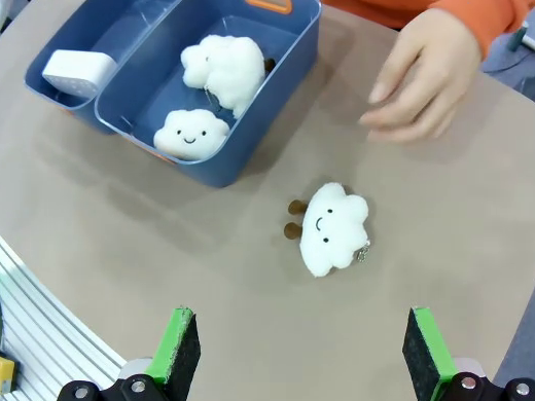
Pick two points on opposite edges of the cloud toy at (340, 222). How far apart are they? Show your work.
Real size ≈ 8.6 cm
Endpoints: (300, 245), (368, 207)
Apparent size = √((368 − 300)² + (245 − 207)²) = 78 px
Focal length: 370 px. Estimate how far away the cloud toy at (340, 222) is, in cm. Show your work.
Distance = focal length × real size ÷ apparent size = 370 × 8.6 ÷ 78 = 40.8 cm
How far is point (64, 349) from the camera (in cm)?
58.5
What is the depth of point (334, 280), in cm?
42.2
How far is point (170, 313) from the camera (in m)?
0.432
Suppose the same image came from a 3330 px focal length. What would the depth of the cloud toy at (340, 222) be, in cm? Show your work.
Distance = focal length × real size ÷ apparent size = 3330 × 8.6 ÷ 78 = 367.2 cm
